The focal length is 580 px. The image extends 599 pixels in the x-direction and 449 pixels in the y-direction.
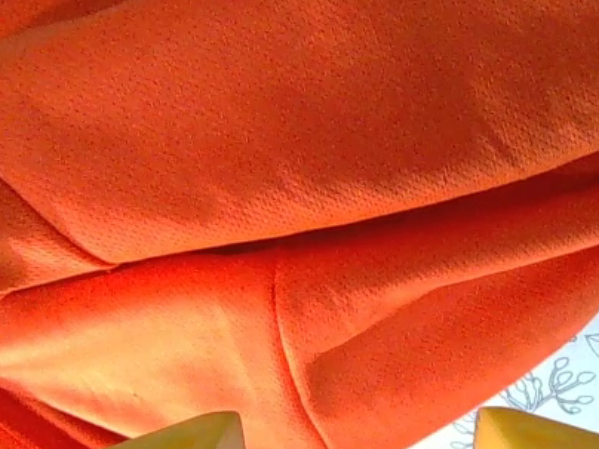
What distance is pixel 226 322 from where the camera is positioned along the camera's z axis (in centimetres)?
16.5

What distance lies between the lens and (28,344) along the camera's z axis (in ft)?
0.655

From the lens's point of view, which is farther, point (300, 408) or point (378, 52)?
point (300, 408)

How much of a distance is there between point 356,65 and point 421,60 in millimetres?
15

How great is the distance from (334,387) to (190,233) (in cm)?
6.5

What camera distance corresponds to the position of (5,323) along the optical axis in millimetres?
201

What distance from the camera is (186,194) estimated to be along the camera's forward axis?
139 mm

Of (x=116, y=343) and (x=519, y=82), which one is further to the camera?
(x=116, y=343)

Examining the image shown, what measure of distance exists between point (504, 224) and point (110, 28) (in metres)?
0.110

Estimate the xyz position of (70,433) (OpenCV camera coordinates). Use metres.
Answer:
(-0.090, 0.083, 0.237)

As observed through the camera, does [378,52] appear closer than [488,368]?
Yes

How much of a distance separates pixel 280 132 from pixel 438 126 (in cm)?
3.7

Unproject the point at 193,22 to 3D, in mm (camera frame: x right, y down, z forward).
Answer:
(-24, -46, 135)

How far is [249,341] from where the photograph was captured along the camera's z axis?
6.48 inches

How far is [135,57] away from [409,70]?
0.063 metres

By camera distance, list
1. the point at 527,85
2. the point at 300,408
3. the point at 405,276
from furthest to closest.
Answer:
1. the point at 300,408
2. the point at 405,276
3. the point at 527,85

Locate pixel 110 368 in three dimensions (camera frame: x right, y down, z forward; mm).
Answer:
(-62, 48, 198)

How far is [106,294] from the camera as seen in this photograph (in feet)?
0.601

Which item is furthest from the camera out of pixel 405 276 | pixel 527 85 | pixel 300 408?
pixel 300 408

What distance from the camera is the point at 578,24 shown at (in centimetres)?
12.6

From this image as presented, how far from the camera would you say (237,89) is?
0.136 metres

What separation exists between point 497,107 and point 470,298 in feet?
0.208

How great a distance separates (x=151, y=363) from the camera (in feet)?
0.617
